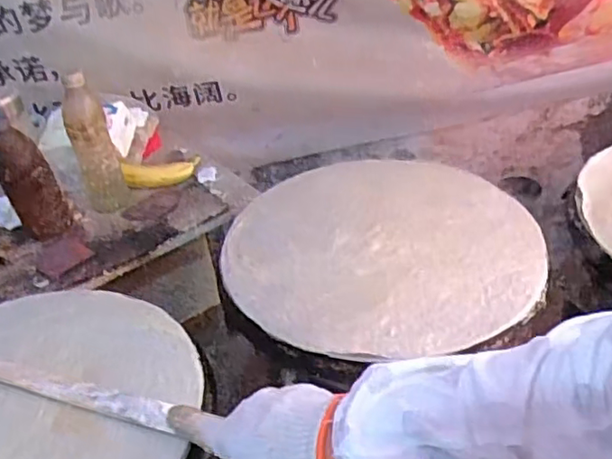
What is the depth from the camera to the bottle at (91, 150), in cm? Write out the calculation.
Edge pixels: (69, 72), (115, 211)
Physical span across the view ≈ 22.8 cm
Apparent span = √((115 - 69)² + (211 - 72)²) = 146 px
Focal length ≈ 620 px
Distance = focal length × physical span / apparent span = 620 × 22.8 / 146 = 96.8 cm
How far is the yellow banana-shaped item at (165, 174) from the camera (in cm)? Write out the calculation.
Edge pixels: (120, 167), (199, 163)
Physical span across the view ≈ 13.6 cm
Apparent span = √((199 - 120)² + (167 - 163)²) = 79 px
Distance = focal length × physical span / apparent span = 620 × 13.6 / 79 = 106.7 cm
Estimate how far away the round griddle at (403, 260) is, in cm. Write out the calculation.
Edge pixels: (220, 260), (548, 260)
Physical span across the view ≈ 40.1 cm
Apparent span = 548 - 220 = 328 px
Distance = focal length × physical span / apparent span = 620 × 40.1 / 328 = 75.8 cm
